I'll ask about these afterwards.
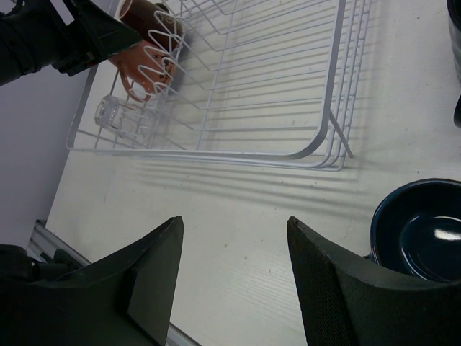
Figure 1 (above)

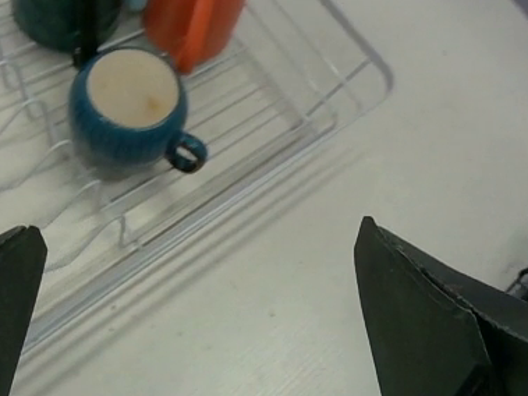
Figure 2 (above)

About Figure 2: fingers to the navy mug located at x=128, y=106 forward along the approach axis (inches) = 7.5
